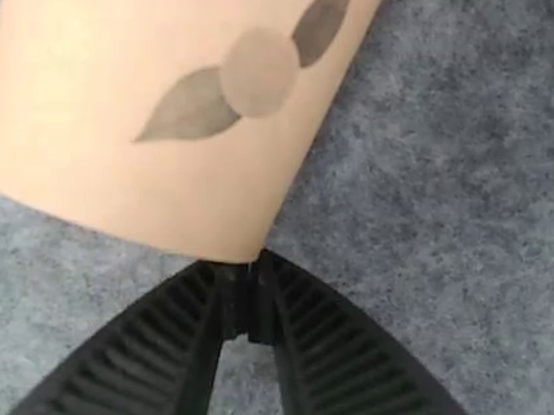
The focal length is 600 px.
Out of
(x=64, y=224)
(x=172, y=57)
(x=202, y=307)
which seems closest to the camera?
(x=172, y=57)

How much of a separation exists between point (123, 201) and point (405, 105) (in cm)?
7.7

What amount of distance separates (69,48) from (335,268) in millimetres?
79

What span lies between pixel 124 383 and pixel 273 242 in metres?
0.06

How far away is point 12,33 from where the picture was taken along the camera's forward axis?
0.284 ft

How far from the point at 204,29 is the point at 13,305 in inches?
3.32

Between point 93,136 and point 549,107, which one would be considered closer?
point 93,136

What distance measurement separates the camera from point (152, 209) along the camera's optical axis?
93 mm

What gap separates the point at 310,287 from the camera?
115 mm

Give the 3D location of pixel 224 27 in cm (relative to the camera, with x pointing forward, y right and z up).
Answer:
(8.5, -0.8, 2.6)

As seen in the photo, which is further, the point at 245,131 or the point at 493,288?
the point at 493,288

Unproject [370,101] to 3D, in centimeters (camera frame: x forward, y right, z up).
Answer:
(14.1, 2.2, 2.5)

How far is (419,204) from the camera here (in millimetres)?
141

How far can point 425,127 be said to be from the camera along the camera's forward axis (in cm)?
14.2

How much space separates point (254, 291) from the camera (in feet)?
0.40

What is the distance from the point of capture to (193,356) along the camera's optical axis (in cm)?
9.6

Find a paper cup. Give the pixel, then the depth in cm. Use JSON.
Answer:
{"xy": [202, 46], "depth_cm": 8.6}

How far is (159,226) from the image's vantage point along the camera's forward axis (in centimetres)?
9.4
